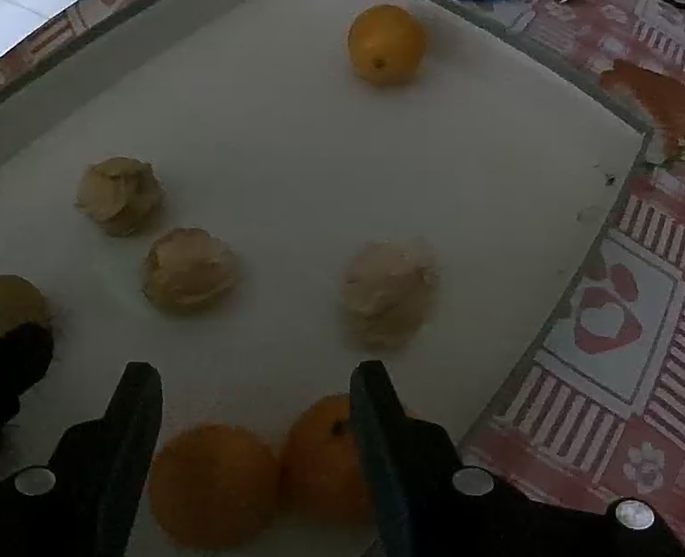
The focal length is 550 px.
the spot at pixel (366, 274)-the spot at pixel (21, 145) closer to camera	The spot at pixel (366, 274).
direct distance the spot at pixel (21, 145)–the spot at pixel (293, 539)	188 mm.
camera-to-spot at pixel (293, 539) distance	147 mm.
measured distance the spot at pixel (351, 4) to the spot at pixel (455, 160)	101 mm.
